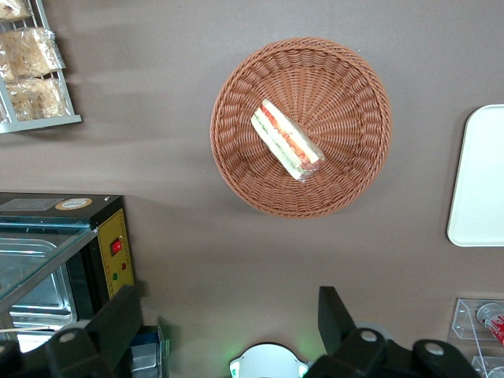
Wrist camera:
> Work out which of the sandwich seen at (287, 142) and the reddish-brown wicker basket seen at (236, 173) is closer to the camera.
Going with the sandwich.
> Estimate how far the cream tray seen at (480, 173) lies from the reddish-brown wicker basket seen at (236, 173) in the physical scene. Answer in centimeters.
Somewhere around 44.2 cm.
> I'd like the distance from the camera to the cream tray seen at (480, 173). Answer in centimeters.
The depth is 54.9 cm.
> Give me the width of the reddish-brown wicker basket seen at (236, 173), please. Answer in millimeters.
Around 292 mm, I'd say.
